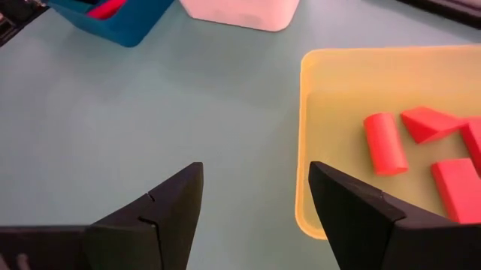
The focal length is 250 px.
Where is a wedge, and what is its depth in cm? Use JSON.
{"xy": [431, 122], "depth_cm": 24.9}
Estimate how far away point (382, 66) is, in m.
0.265
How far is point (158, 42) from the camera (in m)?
0.405
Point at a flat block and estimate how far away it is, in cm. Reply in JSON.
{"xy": [459, 184], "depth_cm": 23.3}
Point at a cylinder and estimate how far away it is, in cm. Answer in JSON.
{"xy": [385, 142], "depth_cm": 25.0}
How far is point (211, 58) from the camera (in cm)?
36.9
